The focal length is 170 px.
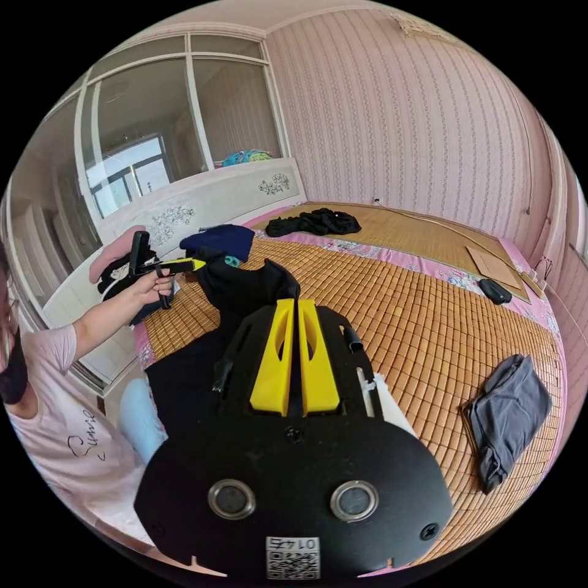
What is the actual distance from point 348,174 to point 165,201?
157.3cm

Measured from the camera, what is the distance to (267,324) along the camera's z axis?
0.094 metres

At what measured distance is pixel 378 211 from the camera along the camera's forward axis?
1.259m

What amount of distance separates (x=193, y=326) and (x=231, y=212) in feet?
3.587

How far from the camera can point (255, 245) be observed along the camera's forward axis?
3.388 ft

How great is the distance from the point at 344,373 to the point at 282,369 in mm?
27

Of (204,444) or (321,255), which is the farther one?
(321,255)

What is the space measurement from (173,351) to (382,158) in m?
1.903

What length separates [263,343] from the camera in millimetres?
82

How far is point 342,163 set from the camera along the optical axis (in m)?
1.300

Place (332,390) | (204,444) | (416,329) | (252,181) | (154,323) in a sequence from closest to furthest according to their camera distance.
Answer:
(204,444) < (332,390) < (416,329) < (154,323) < (252,181)

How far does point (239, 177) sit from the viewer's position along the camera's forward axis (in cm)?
121.6

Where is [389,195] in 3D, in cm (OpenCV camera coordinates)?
(87.3, -92.7, 125.0)

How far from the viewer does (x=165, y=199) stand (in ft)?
2.907

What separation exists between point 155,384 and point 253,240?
3.228 feet

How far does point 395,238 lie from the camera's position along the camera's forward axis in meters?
0.843

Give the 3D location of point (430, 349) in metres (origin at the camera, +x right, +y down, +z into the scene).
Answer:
(0.363, 0.133, 0.357)

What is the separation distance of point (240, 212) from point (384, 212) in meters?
1.226

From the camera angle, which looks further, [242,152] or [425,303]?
[242,152]

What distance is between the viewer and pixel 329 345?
3.21 inches

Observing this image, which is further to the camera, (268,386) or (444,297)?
(444,297)

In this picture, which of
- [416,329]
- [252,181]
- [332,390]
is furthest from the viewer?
[252,181]

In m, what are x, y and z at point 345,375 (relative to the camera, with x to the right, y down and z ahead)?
(0.023, 0.032, 0.067)
